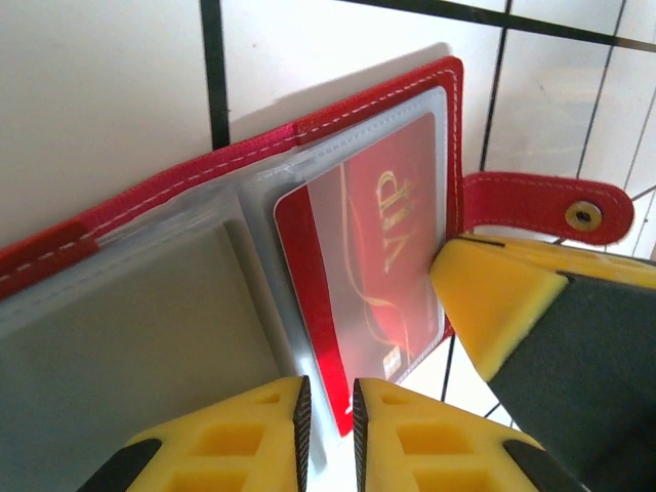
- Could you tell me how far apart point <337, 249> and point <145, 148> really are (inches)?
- Approximately 1.9 in
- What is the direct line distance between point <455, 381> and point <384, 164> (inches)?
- Approximately 5.1 in
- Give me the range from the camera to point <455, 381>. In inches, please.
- Approximately 7.5 in
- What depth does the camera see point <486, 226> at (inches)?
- Approximately 6.3 in
